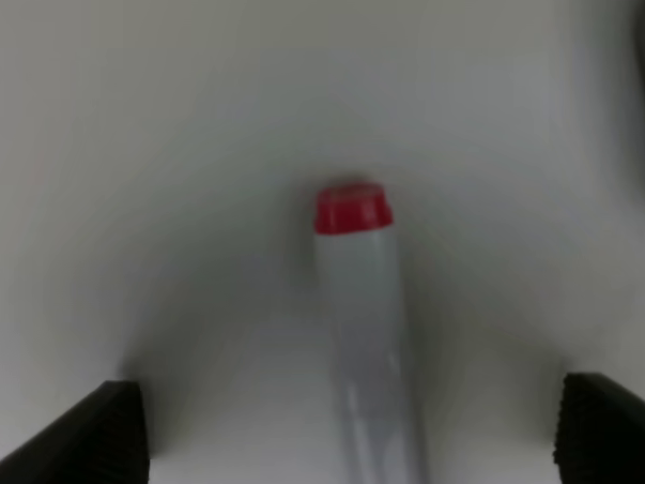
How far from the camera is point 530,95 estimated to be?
4.42 inches

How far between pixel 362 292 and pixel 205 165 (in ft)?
0.116

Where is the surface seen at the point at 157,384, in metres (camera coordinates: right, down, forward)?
(-0.031, 0.027, 0.125)

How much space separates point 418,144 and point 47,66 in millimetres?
64

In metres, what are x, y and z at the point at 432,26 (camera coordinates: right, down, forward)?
(0.019, -0.036, 0.109)

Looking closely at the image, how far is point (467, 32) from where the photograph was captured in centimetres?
11.0

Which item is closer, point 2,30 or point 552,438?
point 2,30

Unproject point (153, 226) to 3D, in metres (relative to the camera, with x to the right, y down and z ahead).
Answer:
(-0.030, -0.003, 0.117)

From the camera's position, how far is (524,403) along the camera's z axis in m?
0.127

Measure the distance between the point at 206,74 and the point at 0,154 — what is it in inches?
1.52

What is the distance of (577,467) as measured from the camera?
11.4 centimetres

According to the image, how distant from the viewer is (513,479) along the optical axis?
0.131m

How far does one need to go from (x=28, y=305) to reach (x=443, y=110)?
0.083 m

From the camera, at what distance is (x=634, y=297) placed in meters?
0.122

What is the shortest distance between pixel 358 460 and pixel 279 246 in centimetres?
4.1

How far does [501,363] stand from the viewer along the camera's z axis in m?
0.125

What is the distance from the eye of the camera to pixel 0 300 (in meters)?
0.121

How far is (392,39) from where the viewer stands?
0.110m

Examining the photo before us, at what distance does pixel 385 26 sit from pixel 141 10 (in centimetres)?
4.0
